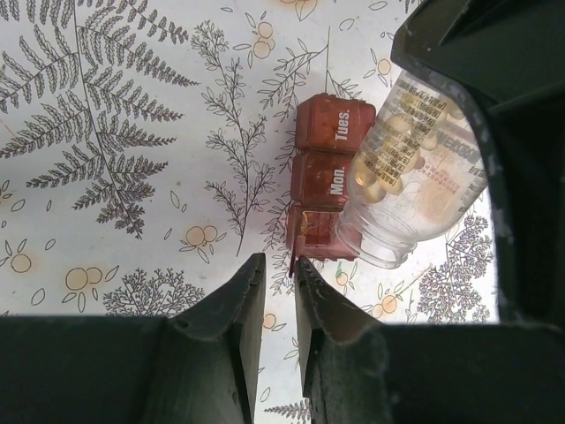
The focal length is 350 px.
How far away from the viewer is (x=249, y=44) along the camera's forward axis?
0.593ft

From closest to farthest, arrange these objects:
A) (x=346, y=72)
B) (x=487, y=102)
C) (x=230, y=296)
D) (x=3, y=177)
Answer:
(x=487, y=102) < (x=230, y=296) < (x=3, y=177) < (x=346, y=72)

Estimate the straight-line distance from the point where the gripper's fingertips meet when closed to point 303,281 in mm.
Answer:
43

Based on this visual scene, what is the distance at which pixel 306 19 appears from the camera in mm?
189

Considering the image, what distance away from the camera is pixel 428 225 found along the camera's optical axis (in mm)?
134

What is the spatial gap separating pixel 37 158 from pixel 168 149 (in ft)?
0.189

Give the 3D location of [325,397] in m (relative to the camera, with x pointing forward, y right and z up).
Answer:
(0.062, 0.008, -0.033)

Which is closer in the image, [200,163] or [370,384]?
[370,384]

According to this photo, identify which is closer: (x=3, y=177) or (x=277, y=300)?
(x=3, y=177)

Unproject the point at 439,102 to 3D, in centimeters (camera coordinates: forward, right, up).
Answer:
(10.7, 4.9, 3.5)

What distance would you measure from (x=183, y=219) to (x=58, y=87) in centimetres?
8.2

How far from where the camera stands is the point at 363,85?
20.5 cm

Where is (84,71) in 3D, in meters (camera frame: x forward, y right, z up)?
(0.158, -0.092, 0.066)

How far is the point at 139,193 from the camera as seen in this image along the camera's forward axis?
0.172 m

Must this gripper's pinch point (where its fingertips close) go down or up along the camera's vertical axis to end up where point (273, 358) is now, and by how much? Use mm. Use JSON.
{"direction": "down", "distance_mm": 67}

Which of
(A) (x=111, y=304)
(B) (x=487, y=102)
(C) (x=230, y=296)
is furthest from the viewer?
(A) (x=111, y=304)

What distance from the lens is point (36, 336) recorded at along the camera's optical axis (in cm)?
3.3

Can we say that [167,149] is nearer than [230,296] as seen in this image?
No

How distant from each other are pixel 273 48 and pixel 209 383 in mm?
176

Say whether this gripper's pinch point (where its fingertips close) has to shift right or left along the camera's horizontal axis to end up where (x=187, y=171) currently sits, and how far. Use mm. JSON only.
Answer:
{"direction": "left", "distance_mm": 48}

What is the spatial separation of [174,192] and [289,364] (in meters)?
0.124

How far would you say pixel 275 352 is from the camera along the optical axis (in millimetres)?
207

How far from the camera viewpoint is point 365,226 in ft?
0.484

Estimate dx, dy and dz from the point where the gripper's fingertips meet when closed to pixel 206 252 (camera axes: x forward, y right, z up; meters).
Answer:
(0.037, -0.040, -0.001)

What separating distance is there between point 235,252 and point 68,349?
0.159m

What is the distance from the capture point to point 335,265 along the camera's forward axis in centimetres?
21.3

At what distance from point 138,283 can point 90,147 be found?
71 mm
